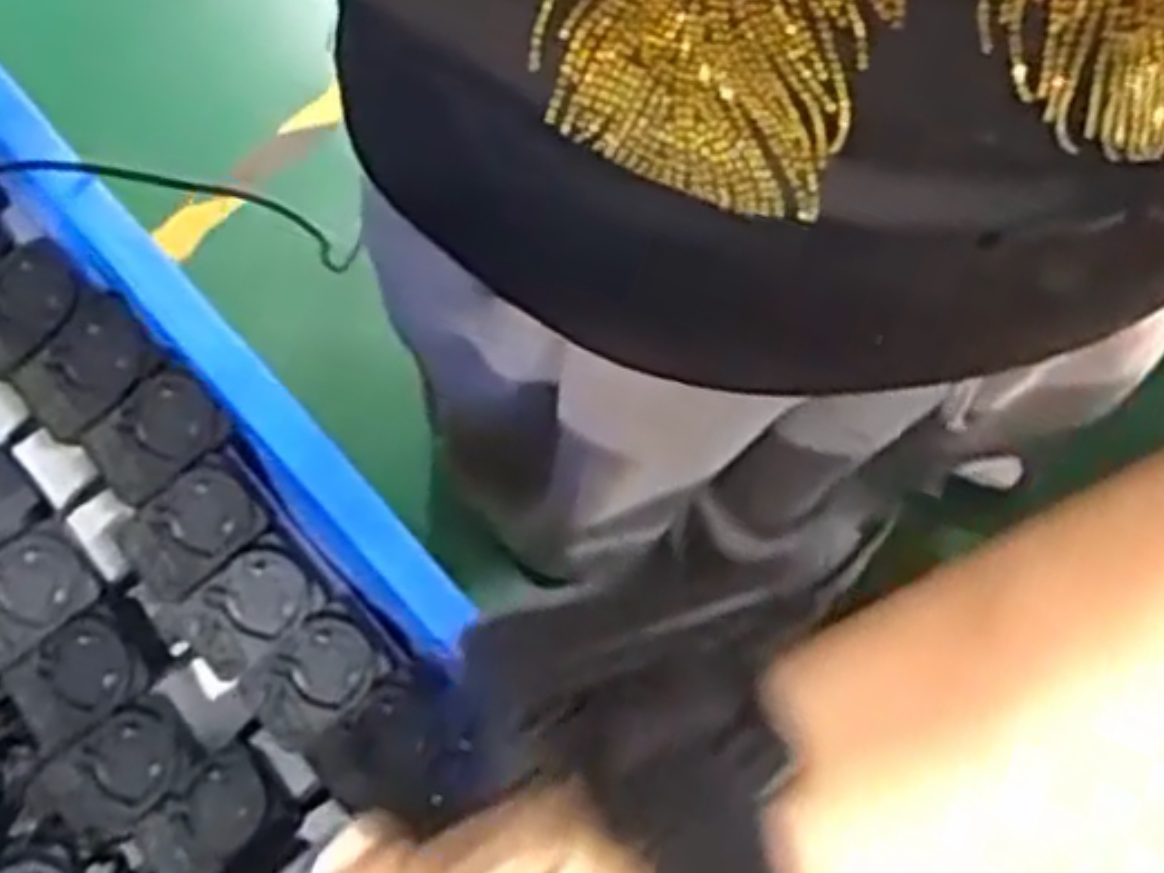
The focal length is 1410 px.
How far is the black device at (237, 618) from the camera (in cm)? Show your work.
Edges: (196, 656), (300, 560)
Physical size ≈ 6.1 cm
Apparent size = √((300 − 196)² + (656 − 560)²) = 142 px
Distance = focal length × physical size ÷ apparent size = 1410 × 6.1 ÷ 142 = 60.6 cm
